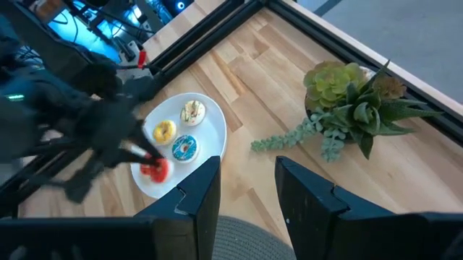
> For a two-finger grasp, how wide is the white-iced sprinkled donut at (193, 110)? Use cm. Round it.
5
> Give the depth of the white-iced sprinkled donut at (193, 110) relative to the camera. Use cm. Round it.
42
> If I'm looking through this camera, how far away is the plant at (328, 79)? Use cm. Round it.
27
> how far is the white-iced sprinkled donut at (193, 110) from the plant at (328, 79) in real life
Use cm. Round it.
23
